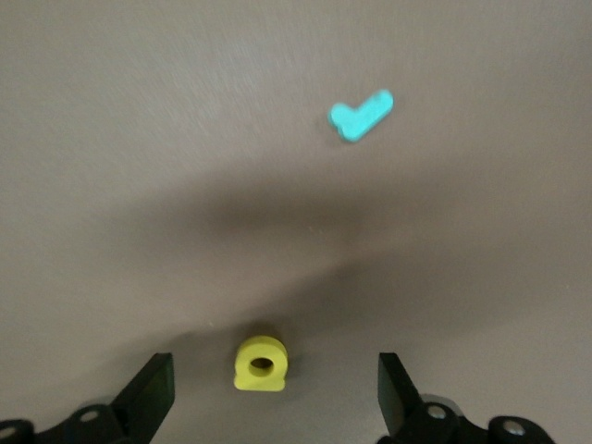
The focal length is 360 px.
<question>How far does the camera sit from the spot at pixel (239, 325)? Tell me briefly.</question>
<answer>I'd say 16.8 cm.</answer>
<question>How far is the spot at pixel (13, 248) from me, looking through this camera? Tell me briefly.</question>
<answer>Depth: 15.1 cm.</answer>
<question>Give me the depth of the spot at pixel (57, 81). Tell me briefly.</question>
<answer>Its depth is about 14.1 cm.</answer>
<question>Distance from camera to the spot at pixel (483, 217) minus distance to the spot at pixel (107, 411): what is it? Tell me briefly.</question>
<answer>6.2 cm more distance.</answer>
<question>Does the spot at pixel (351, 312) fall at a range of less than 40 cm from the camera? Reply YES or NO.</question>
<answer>YES.</answer>
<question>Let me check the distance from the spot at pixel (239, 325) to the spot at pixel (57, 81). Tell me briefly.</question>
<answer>About 12.7 cm apart.</answer>
